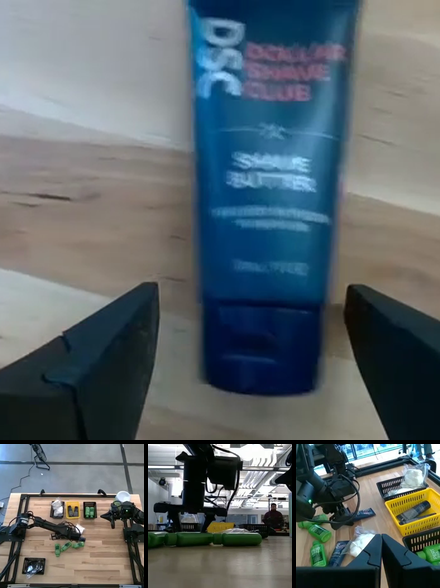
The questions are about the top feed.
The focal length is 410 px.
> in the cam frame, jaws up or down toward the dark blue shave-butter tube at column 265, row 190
up
